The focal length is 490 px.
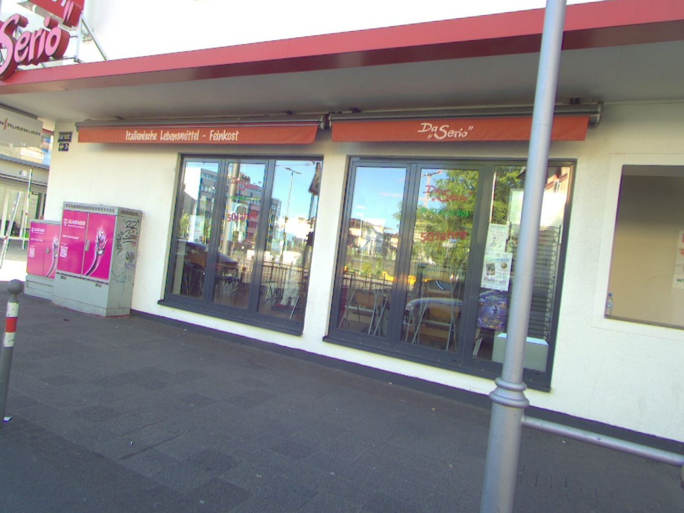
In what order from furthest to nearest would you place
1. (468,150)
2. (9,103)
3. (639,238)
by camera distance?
(9,103) → (639,238) → (468,150)

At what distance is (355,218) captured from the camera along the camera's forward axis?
6820mm

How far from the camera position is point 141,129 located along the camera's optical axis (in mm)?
7518

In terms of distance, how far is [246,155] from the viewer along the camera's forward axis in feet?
23.4

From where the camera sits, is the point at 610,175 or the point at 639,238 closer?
the point at 610,175

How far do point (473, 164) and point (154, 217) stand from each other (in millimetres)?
5041

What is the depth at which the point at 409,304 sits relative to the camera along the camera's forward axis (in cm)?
647

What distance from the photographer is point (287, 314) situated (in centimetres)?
825

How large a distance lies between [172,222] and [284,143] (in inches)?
101

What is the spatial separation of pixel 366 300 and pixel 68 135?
21.3 feet

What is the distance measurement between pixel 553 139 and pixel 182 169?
6607 millimetres

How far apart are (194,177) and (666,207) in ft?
22.6

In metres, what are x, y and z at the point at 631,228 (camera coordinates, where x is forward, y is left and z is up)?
(6.93, -3.87, 0.36)

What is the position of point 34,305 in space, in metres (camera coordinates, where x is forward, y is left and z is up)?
(7.81, 5.20, -0.79)

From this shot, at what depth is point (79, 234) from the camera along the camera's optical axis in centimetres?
783

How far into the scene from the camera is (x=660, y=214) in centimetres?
681

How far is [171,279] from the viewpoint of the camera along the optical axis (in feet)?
25.3

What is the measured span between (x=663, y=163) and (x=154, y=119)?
23.2 feet

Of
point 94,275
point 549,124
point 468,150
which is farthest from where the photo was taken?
point 94,275

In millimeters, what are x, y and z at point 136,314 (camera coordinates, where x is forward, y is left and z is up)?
(7857, 3438, -931)

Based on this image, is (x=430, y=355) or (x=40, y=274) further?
(x=40, y=274)

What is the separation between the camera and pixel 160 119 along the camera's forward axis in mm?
7884

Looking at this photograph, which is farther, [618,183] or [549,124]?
[618,183]
